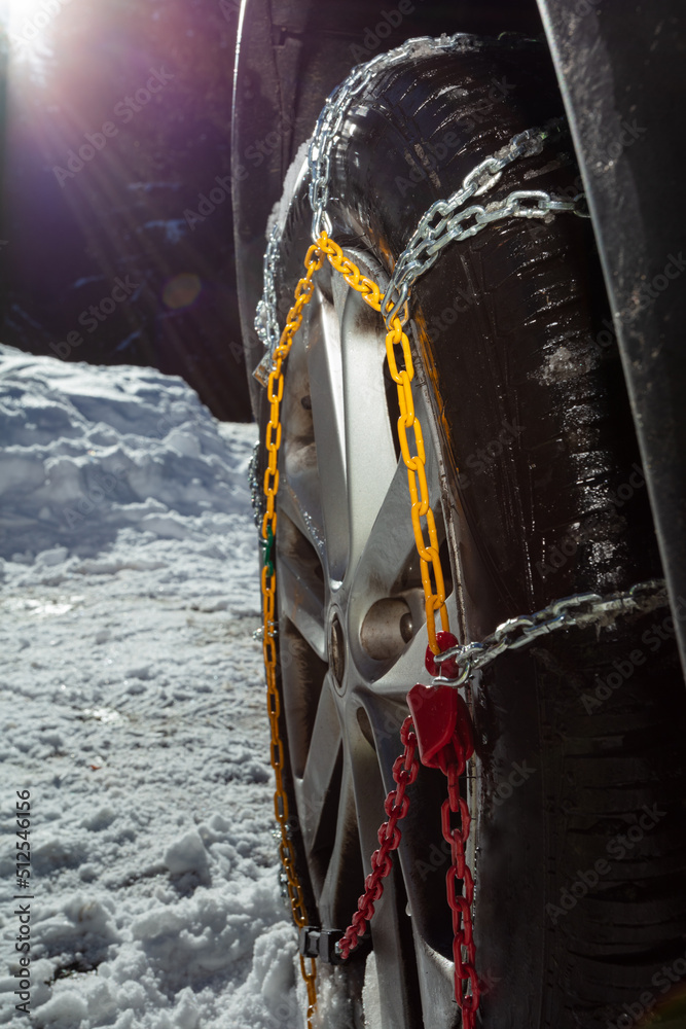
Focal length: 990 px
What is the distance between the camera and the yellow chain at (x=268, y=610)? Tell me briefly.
About 76.4 cm.
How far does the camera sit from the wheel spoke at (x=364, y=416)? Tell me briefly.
The wheel spoke at (x=364, y=416) sits about 60.8 cm away.
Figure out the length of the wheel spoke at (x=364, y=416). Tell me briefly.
Approximately 17.7 cm.
